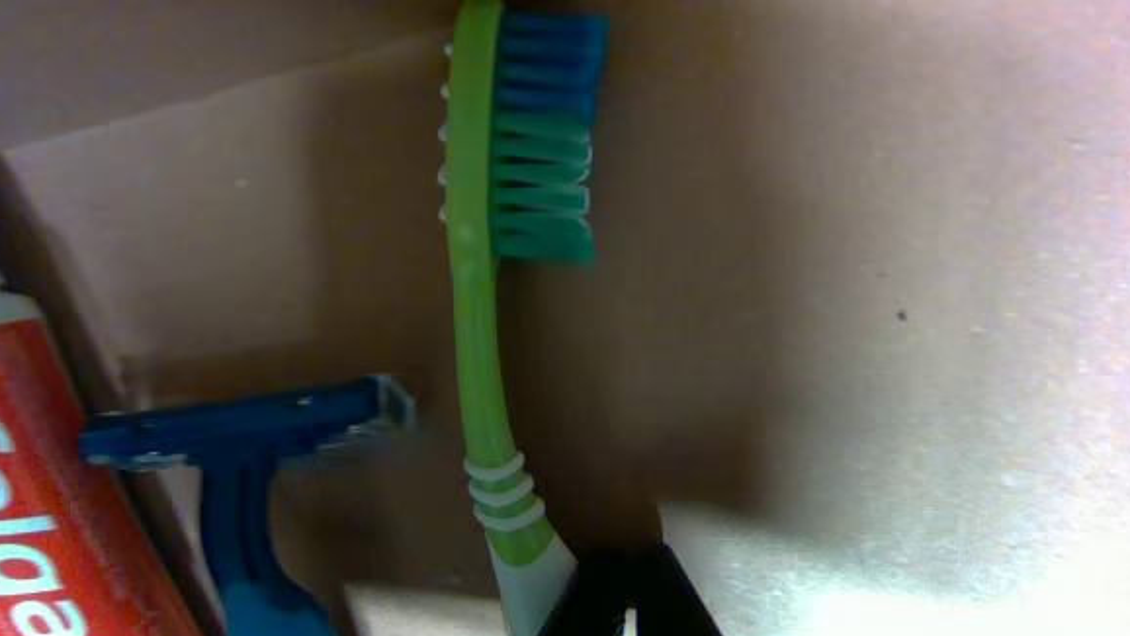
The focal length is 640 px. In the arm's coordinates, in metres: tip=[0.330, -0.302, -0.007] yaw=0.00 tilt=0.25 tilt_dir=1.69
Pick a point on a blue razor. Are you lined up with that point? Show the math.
Blue razor: at (229, 439)
Where the gripper would land: (609, 573)
Offset right in the picture ≈ -0.050 m
Offset up in the picture ≈ 0.024 m
Picture right, in the arm's axes = (cos(yaw), sin(yaw)) = (cos(0.00), sin(0.00)) = (1.000, 0.000)
Picture up, in the arm's axes = (-sin(yaw), cos(yaw)) = (0.000, 1.000)
Move = offset right × picture right + offset up × picture up = -0.050 × (1.000, 0.000) + 0.024 × (0.000, 1.000) = (-0.050, 0.024) m
Target = tip + move = (0.330, -0.302) + (-0.050, 0.024) = (0.280, -0.278) m
Distance to move = √((-0.050)² + 0.024²) = 0.055 m
Lined up (within 0.02 m)? 0.055 ≥ 0.02, so no
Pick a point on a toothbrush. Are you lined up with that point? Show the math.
Toothbrush: at (524, 57)
Where the gripper would land: (609, 573)
Offset right in the picture ≈ -0.010 m
Offset up in the picture ≈ 0.072 m
Picture right, in the arm's axes = (cos(yaw), sin(yaw)) = (cos(0.00), sin(0.00)) = (1.000, 0.000)
Picture up, in the arm's axes = (-sin(yaw), cos(yaw)) = (0.000, 1.000)
Move = offset right × picture right + offset up × picture up = -0.010 × (1.000, 0.000) + 0.072 × (0.000, 1.000) = (-0.010, 0.072) m
Target = tip + move = (0.330, -0.302) + (-0.010, 0.072) = (0.320, -0.230) m
Distance to move = √((-0.010)² + 0.072²) = 0.073 m
Lined up (within 0.02 m)? 0.073 ≥ 0.02, so no
